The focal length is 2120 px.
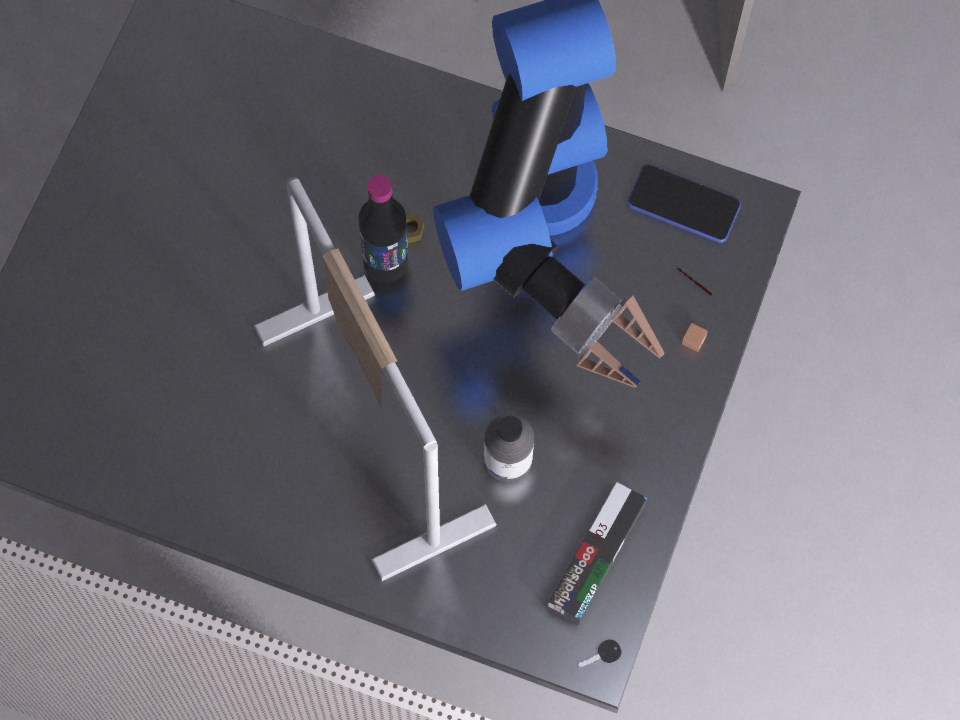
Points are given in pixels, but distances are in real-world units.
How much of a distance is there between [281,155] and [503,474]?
54.9 cm

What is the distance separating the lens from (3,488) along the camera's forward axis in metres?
3.358

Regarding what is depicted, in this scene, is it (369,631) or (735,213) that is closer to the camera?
(735,213)

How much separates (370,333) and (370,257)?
0.405 meters

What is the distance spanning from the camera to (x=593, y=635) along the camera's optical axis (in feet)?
8.623

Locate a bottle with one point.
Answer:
(508,448)

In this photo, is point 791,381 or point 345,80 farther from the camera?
point 791,381

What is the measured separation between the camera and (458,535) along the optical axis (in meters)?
2.661

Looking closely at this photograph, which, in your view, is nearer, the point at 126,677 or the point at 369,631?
the point at 126,677

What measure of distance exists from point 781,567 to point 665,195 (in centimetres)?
76.4

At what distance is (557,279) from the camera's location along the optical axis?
2.546 meters

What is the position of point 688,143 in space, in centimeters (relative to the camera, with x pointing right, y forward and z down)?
(35.3, 358.8, -36.6)

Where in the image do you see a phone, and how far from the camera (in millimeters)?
[684, 203], 2833 millimeters

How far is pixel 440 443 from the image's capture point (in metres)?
2.717

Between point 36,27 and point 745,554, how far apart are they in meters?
1.509

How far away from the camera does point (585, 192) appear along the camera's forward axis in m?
2.808

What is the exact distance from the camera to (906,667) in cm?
326.7

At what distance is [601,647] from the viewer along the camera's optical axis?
103.15 inches

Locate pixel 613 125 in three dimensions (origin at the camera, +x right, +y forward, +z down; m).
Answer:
(0.227, 3.599, -0.398)
